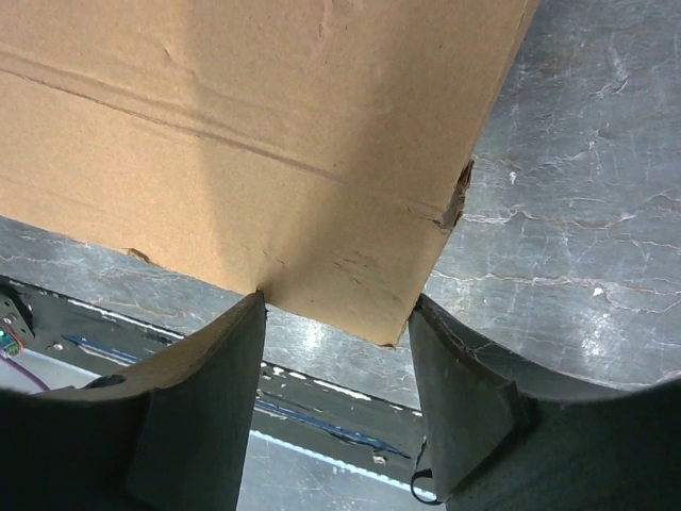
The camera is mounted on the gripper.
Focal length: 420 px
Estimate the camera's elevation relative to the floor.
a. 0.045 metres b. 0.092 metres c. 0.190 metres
c
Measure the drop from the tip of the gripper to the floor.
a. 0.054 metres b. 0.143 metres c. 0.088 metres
c
